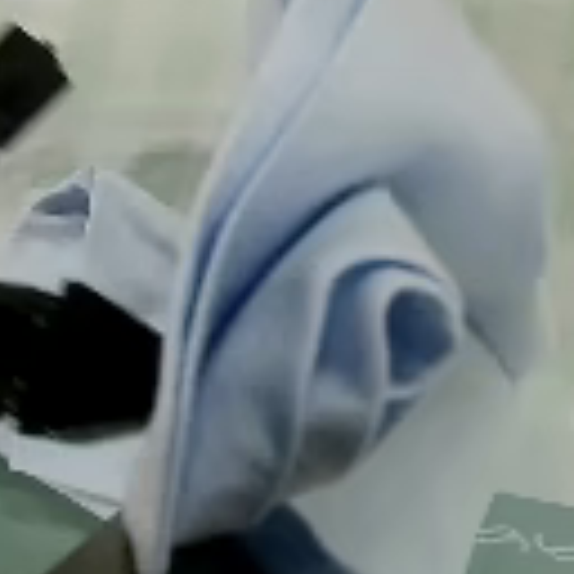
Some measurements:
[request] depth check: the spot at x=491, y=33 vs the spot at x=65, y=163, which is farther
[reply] the spot at x=65, y=163
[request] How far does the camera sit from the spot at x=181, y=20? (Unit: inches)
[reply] roughly 24.0 inches
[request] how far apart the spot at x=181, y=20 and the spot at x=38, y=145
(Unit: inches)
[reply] roughly 4.6 inches
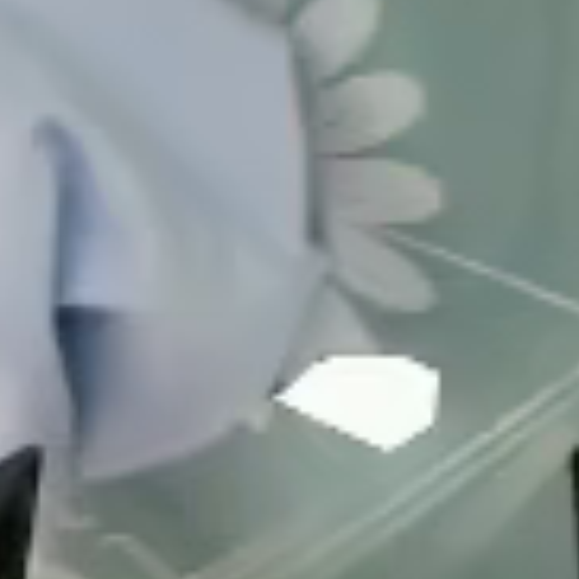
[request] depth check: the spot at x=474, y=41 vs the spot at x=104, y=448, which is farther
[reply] the spot at x=104, y=448
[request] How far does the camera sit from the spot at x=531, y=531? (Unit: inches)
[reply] roughly 11.6 inches
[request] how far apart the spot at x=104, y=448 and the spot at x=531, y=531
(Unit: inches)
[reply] roughly 3.5 inches
